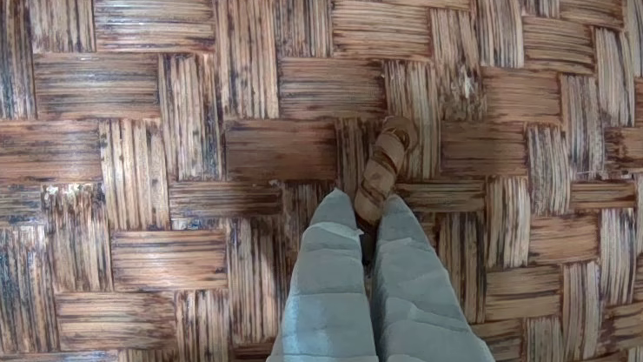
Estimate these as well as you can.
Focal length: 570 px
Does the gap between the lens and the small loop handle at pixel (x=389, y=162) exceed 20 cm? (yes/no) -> No
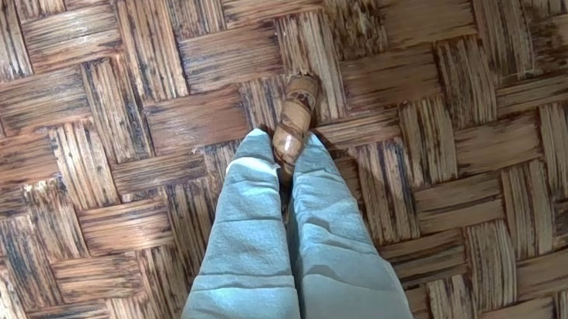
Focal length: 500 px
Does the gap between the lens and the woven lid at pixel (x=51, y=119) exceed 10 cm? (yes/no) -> Yes
